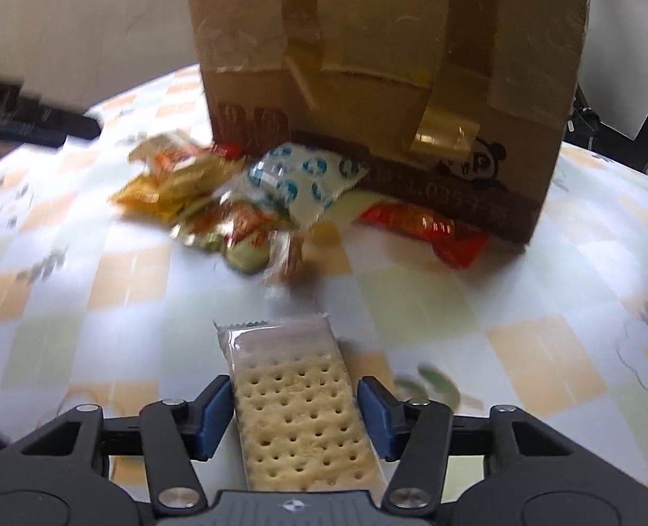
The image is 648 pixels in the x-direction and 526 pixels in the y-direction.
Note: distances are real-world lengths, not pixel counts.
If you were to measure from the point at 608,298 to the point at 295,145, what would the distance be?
0.250 metres

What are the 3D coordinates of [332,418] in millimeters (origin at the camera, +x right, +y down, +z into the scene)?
(3, 51, 123)

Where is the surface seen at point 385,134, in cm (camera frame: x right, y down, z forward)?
(4.3, -8.8, 25.7)

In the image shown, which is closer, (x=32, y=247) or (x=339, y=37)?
(x=339, y=37)

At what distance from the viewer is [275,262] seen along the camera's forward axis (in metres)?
0.238

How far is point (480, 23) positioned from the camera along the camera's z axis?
17.5 centimetres

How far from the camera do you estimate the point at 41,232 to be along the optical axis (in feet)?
0.936

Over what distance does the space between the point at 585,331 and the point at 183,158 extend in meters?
0.295

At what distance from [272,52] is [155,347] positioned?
0.719 feet

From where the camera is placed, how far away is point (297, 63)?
8.53 inches

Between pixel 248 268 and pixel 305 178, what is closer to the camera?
pixel 248 268

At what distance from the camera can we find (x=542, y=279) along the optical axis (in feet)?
0.736

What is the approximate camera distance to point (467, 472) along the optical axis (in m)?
0.135

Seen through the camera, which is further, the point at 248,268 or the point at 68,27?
the point at 68,27

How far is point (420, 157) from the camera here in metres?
0.253

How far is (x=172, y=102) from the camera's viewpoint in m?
0.523

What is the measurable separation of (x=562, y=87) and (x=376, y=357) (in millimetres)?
180

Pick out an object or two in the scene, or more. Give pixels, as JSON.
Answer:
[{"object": "clear cracker pack", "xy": [302, 403]}]
